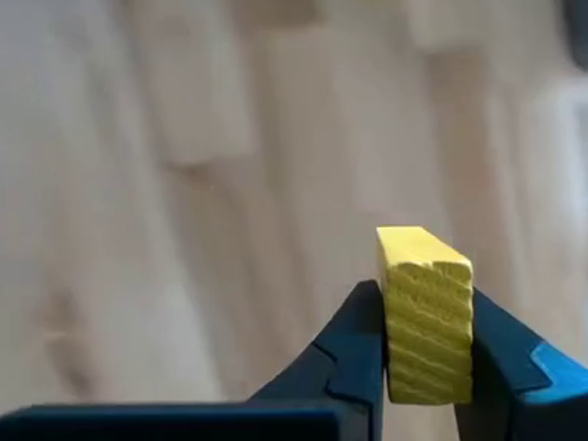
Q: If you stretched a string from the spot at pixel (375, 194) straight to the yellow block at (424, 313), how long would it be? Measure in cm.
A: 17.0 cm
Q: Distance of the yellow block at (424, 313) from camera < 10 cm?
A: Yes
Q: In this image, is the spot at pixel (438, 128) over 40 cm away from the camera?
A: No
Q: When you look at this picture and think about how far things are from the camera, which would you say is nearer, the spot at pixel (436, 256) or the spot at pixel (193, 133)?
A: The spot at pixel (436, 256)
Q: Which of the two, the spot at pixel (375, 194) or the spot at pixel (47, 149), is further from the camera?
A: The spot at pixel (375, 194)
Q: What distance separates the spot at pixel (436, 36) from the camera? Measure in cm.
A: 24.2 cm
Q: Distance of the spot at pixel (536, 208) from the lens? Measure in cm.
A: 26.6 cm
